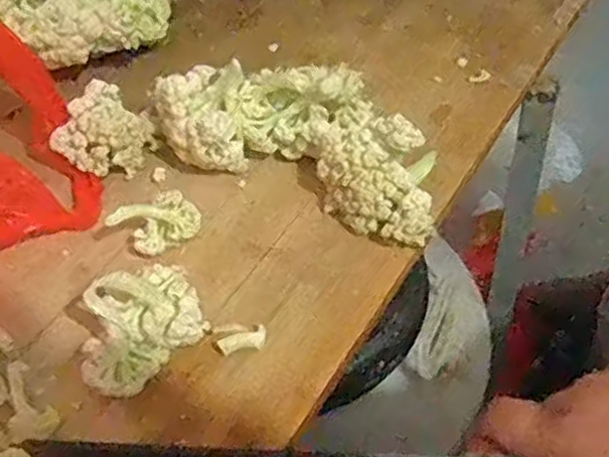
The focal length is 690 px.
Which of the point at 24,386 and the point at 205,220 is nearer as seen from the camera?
the point at 24,386

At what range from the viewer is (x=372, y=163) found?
516 millimetres

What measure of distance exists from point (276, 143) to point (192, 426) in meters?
0.24

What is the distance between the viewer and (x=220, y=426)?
0.44m

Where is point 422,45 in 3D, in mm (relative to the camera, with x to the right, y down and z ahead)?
(118, -182, 691)

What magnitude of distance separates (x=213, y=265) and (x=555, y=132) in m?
0.55

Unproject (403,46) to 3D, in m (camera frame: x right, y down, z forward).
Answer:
(0.099, -0.182, 0.695)

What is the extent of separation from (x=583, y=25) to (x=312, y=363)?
0.61 metres

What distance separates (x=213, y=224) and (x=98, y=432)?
0.19 metres

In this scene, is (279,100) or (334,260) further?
(279,100)

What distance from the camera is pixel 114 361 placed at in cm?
45.5

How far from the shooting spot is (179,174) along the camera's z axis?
1.930 feet

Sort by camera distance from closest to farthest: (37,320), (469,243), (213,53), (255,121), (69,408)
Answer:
(69,408)
(37,320)
(255,121)
(213,53)
(469,243)

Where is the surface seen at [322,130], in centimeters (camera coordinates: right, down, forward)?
(1.4, -7.7, 54.7)

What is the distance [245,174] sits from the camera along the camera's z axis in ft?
1.92

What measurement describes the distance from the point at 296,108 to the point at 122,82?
0.24 metres

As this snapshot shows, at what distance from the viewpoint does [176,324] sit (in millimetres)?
463

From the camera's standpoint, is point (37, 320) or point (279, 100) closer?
point (37, 320)

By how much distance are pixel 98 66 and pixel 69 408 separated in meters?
0.39

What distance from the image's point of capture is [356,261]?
0.52 m

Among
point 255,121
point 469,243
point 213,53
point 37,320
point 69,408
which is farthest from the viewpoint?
point 469,243

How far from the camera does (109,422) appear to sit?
43.6cm

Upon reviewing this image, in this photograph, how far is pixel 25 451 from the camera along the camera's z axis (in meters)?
0.42
